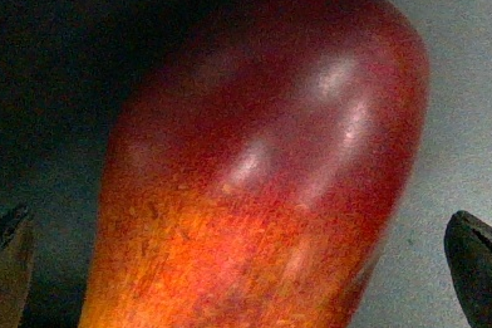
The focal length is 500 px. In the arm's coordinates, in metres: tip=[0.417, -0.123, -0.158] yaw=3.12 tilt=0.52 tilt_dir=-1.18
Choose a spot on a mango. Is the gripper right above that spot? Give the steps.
Mango: at (261, 185)
Going straight down, the gripper lands at: (237, 226)
Gap right in the picture ~ 0.006 m
Gap up in the picture ~ 0.011 m
Picture right, in the arm's axes = (cos(yaw), sin(yaw)) = (cos(3.12), sin(3.12)) = (-1.000, 0.022)
Picture up, in the arm's axes = (-sin(yaw), cos(yaw)) = (-0.022, -1.000)
Move = gap right * picture right + gap up * picture up = 0.006 * (-1.000, 0.022) + 0.011 * (-0.022, -1.000) = (-0.006, -0.011) m
New position = tip + move = (0.417, -0.123) + (-0.006, -0.011) = (0.411, -0.134) m
Length of the move = sqrt((-0.006)**2 + (-0.011)**2) = 0.013 m
Lined up (within 0.02 m)? 0.013 < 0.02, so yes
